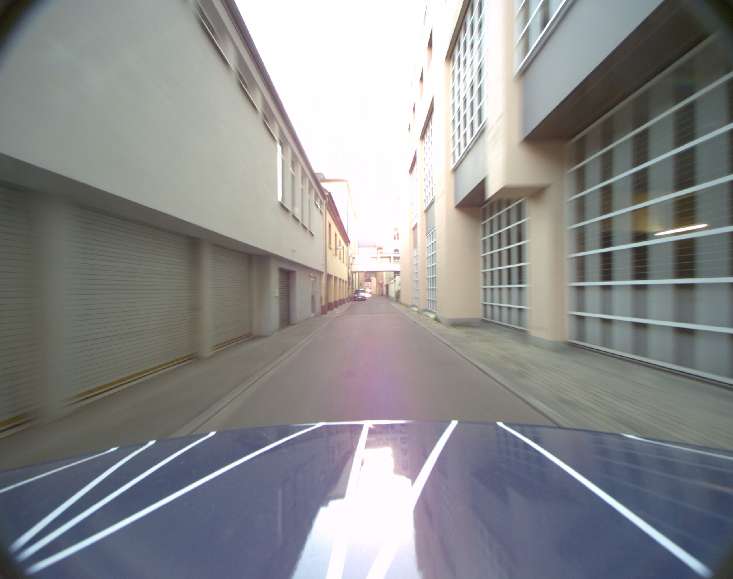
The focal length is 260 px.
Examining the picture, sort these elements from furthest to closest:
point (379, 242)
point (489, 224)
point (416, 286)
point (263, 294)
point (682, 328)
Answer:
point (379, 242), point (416, 286), point (489, 224), point (263, 294), point (682, 328)

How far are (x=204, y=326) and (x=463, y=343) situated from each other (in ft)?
22.0

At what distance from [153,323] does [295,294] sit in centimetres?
660

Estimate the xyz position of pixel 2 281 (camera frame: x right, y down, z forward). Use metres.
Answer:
(-3.95, -0.12, 2.78)

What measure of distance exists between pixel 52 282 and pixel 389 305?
23834 millimetres

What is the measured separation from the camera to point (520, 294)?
7453 mm

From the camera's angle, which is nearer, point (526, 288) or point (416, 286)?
point (526, 288)

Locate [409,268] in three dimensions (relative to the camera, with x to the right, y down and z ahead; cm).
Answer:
(319, -185, 1953)

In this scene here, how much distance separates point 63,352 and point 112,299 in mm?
959

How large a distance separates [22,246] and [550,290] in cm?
826

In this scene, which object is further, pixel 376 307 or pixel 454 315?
pixel 376 307

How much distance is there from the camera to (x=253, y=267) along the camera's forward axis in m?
8.20

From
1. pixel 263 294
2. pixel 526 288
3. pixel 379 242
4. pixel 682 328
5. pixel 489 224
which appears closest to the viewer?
pixel 682 328

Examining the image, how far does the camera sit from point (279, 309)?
398 inches

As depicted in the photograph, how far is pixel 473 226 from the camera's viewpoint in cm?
986

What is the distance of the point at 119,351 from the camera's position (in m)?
3.99

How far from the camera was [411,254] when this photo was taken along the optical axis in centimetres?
1949

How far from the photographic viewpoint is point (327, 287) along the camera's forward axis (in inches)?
701

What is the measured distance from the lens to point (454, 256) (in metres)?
9.88

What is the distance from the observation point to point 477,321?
9.96 m

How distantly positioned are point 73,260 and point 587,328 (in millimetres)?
8466

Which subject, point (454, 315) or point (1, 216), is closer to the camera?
point (1, 216)

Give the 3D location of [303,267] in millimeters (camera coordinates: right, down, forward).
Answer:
(-2947, -1128, 11775)
